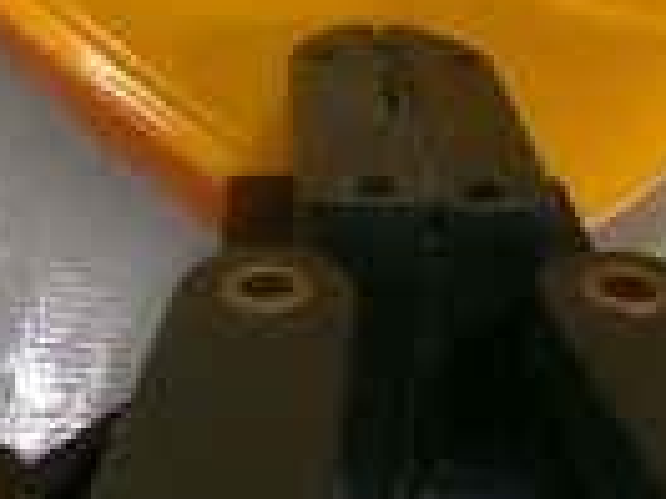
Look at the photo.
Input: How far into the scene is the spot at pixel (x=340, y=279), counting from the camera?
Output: around 79 millimeters
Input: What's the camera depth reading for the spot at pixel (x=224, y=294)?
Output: around 78 millimeters
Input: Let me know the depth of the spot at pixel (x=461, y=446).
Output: around 93 millimeters
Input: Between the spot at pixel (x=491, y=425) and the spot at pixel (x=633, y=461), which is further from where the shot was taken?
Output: the spot at pixel (x=491, y=425)
